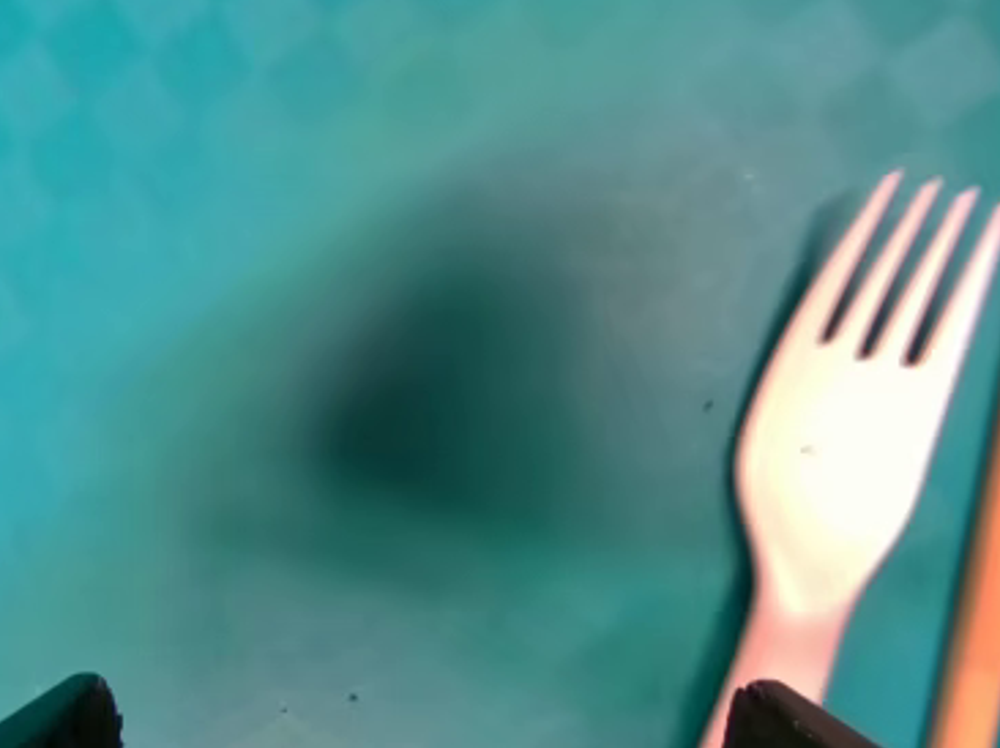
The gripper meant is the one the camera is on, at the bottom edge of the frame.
- vertical gripper-frame offset to the fork at pixel <840, 432>? No need to be exact.
- up: 15 mm
- Which side of the fingers is the fork at pixel <840, 432> on, and how far over? No need to be exact.
- right: 59 mm
- Report the distance the fork at pixel <840, 432> lies ahead of the fingertips along the gripper's heading. No need to be exact.
- approx. 40 mm
